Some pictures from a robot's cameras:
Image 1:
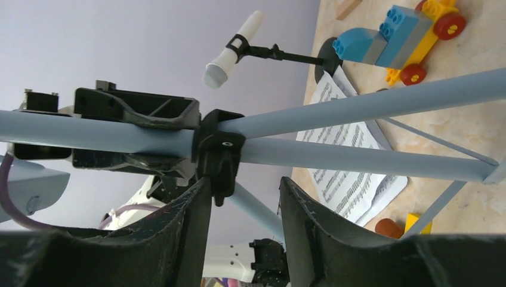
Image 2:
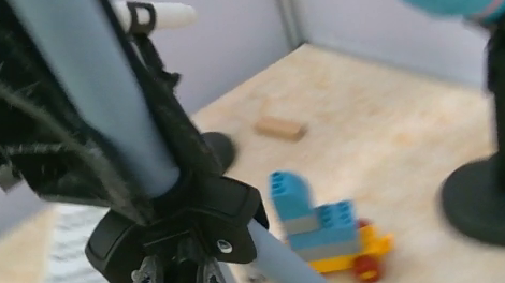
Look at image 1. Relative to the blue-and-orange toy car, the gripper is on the left.
